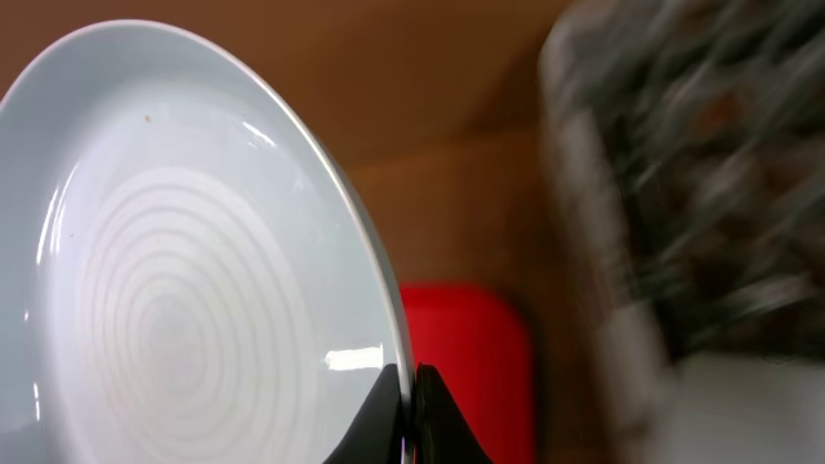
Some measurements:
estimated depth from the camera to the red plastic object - 28.3 centimeters
